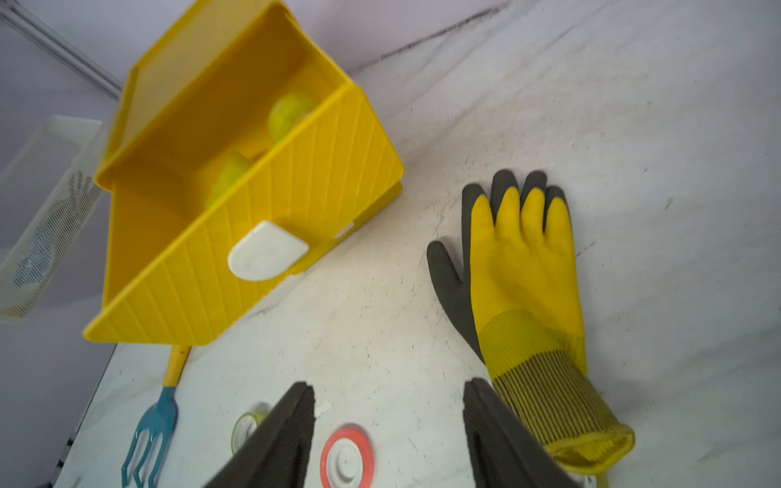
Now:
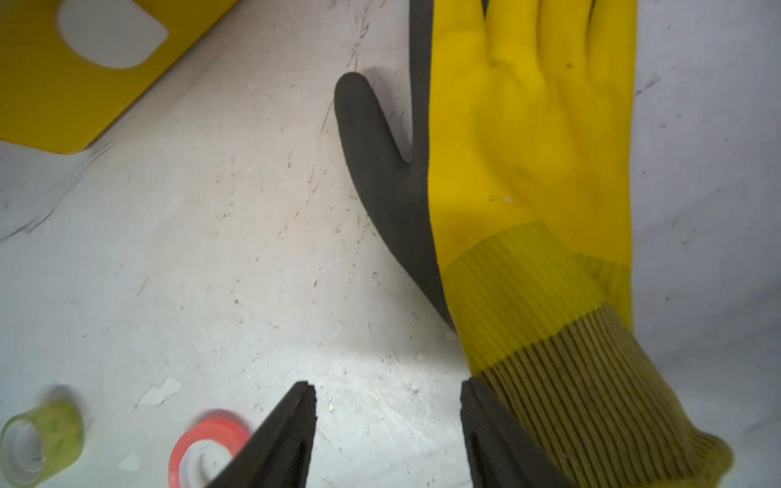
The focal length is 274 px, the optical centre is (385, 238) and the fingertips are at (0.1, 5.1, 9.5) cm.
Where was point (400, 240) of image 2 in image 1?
[458, 320]
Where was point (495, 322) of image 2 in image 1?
[501, 354]
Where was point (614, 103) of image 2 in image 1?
[560, 256]
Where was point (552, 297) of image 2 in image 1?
[525, 342]
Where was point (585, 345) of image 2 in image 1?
[543, 365]
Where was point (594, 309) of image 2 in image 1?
[550, 351]
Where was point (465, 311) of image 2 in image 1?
[488, 351]
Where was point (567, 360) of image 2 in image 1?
[534, 372]
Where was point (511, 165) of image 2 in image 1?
[512, 283]
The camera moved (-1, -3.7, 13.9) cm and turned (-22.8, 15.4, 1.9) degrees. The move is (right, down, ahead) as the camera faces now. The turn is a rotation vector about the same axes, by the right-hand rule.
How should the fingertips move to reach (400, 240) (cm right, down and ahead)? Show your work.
Same point in image 1: (458, 320)
Lens distortion: small, but non-square pixels can throw off triangulation
Depth: about 12.8 cm
Right of the camera = (x - centre x) * depth / focal length = (400 - 385) * 12.8 / 274 = 0.7 cm
Down from the camera = (y - centre y) * depth / focal length = (240 - 238) * 12.8 / 274 = 0.1 cm
From the fingertips = (right, down, depth) - fingertips = (0.7, 0.1, 12.8) - (0.1, 5.1, 9.5) = (0.6, -5.0, 3.3) cm
Would closing now pinch that exact spot? no
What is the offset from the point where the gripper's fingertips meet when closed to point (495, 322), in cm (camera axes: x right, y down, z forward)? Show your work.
Same point in image 1: (501, 354)
Lens distortion: small, but non-square pixels can throw off triangulation
Depth: about 9.4 cm
Right of the camera: about 3.8 cm
Down from the camera: about 2.7 cm
From the fingertips = (right, down, depth) - fingertips = (3.8, 2.7, 9.4) - (0.1, 5.1, 9.5) = (3.7, -2.4, -0.1) cm
Would closing now pinch that exact spot? no
